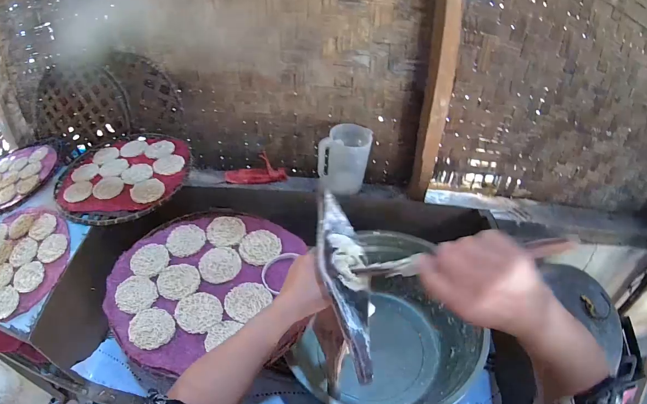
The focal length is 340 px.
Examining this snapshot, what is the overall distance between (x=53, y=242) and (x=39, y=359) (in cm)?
30.6

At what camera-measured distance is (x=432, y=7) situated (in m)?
0.659

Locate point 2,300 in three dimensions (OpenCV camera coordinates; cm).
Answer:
(-61.5, 20.2, 41.2)

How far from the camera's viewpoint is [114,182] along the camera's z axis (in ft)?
2.308

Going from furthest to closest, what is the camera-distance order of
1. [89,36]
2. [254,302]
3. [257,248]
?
1. [89,36]
2. [257,248]
3. [254,302]

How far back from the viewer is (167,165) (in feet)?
2.513

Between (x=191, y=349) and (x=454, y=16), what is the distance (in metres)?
0.800

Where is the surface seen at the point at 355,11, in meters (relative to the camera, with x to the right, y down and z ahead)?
(0.089, -0.429, 0.678)

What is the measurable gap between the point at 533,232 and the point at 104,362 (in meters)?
1.234

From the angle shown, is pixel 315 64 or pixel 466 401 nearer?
pixel 466 401

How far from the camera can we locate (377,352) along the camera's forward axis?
2.395ft

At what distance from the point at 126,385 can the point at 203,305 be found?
12.48 inches

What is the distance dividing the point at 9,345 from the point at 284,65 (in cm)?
99.7

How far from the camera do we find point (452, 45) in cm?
64.1

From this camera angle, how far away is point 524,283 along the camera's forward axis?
0.239m

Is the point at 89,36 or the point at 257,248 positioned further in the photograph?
the point at 89,36

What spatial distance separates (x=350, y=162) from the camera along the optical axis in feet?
2.939

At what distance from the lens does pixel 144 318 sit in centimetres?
48.7

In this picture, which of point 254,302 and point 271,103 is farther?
point 271,103

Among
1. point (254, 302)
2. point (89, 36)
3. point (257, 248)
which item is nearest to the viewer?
point (254, 302)

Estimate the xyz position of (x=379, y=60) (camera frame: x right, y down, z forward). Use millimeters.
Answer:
(147, -338, 762)

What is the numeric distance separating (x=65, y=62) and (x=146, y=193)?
1.939 feet

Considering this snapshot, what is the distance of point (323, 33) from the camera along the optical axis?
28.29 inches
